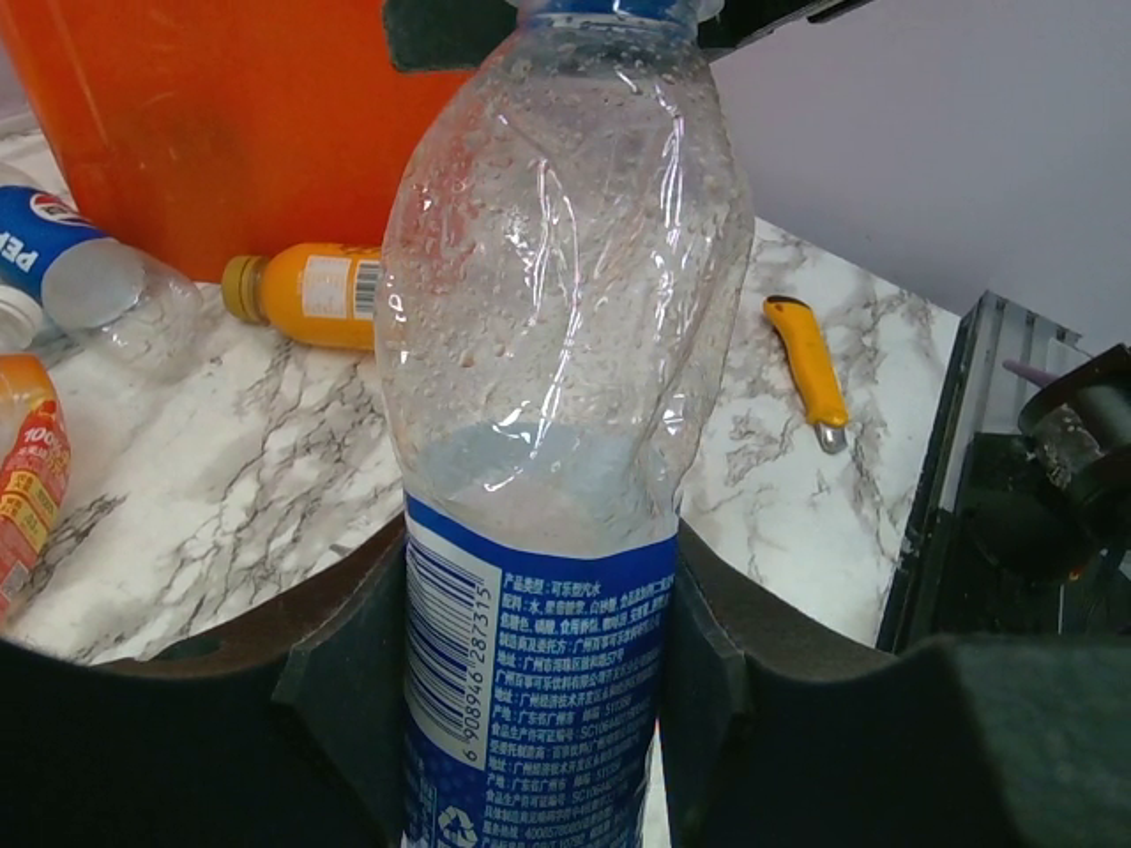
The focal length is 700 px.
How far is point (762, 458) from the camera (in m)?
0.465
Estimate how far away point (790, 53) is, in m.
0.613
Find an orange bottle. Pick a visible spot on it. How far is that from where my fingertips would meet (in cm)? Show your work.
Where the fingertips would meet: pixel (539, 520), depth ≈ 14.9 cm
Orange bottle: pixel (315, 292), depth ≈ 40.1 cm
Forward = object depth - fingertip depth = 40.1 - 14.9 = 25.2 cm
Right of the fingertips ≈ -14.2 cm
Down from the fingertips ≈ -10.0 cm
Total distance = sqrt(forward^2 + right^2 + down^2) = sqrt(25.2^2 + (-14.2)^2 + (-10.0)^2) = 30.6 cm
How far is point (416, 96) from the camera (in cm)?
36.1
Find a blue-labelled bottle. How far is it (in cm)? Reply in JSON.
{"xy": [571, 234], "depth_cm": 9.5}
